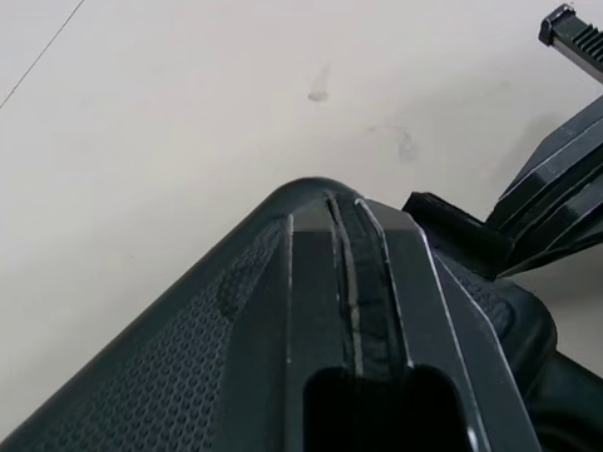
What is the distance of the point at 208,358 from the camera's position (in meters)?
0.101

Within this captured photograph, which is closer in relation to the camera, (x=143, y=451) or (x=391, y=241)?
(x=391, y=241)

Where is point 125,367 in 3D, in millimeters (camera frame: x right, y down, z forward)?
(-37, 30, 106)

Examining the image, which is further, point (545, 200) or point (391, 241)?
point (545, 200)

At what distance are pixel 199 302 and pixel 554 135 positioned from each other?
4.35 inches

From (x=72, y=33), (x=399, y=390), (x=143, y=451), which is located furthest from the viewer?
(x=72, y=33)

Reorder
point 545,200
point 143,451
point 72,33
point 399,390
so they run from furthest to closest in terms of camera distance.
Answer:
point 72,33 → point 545,200 → point 143,451 → point 399,390

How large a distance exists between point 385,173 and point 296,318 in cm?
12.8

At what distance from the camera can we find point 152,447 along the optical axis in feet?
0.310

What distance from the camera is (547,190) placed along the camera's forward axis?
0.131 metres

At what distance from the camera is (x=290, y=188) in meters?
0.131

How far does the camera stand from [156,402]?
0.326 feet

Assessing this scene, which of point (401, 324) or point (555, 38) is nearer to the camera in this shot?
point (401, 324)

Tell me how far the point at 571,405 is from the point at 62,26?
0.975ft

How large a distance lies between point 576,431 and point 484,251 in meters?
0.050

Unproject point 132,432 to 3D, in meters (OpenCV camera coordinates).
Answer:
(-0.033, 0.040, 0.097)

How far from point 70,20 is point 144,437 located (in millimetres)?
258

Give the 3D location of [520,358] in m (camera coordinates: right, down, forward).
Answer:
(0.042, 0.026, 0.091)

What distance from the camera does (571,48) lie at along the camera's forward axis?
15.4 cm

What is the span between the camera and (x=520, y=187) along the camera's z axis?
13.4 cm

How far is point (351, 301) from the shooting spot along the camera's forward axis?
2.47 inches

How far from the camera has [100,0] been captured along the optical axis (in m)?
0.288

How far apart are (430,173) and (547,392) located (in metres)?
0.096
